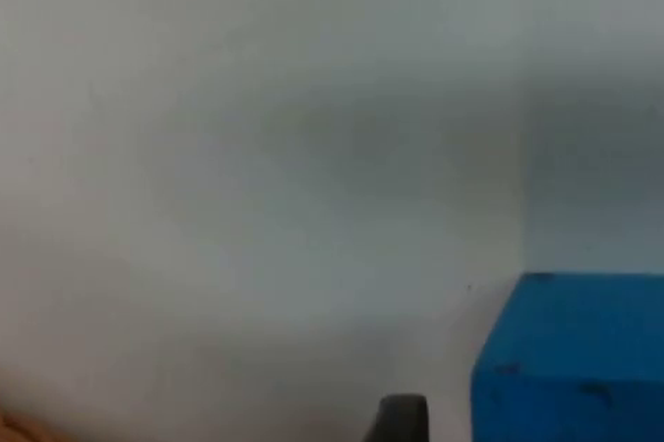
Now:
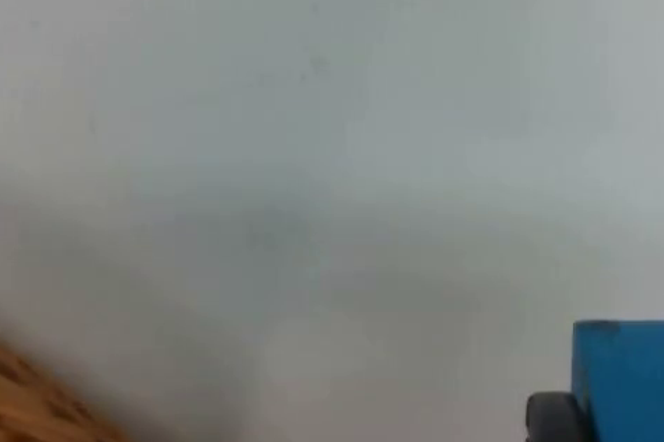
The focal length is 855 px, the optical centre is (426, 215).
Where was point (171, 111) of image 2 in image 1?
[196, 74]
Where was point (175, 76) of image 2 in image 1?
[187, 17]
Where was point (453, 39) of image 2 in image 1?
out of view
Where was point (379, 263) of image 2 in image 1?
[573, 246]
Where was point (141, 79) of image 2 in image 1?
[141, 35]
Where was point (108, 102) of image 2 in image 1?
[107, 83]
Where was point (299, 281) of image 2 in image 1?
[452, 296]
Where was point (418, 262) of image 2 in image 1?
[640, 232]
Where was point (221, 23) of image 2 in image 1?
out of view
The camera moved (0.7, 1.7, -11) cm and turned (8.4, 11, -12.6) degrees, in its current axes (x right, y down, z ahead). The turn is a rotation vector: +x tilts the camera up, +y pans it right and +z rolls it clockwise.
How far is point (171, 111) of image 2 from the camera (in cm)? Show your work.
In image 1: (196, 74)
Lens distortion: small
Without the rotation = (196, 74) rotated by (-8.4, -11, 12.6) degrees = (41, 127)
Shift in x = 41 - 171 = -130 px
Pixels from centre = 41 - 426 = -385 px
Depth = (focal length * move right - pixels from centre * move ahead) / shift = (855 * 0.7 - (-385) * (-11)) / (-130) = (598.5 - 4235) / (-130) = -3636.5 / (-130) = 28.0 cm
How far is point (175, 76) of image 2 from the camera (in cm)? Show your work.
In image 1: (187, 17)
Lens distortion: small
Without the rotation = (187, 17) rotated by (-8.4, -11, 12.6) degrees = (47, 68)
Shift in x = 47 - 175 = -128 px
Pixels from centre = 47 - 426 = -379 px
Depth = (focal length * move right - pixels from centre * move ahead) / shift = (855 * 0.7 - (-379) * (-11)) / (-128) = (598.5 - 4169) / (-128) = -3570.5 / (-128) = 27.9 cm
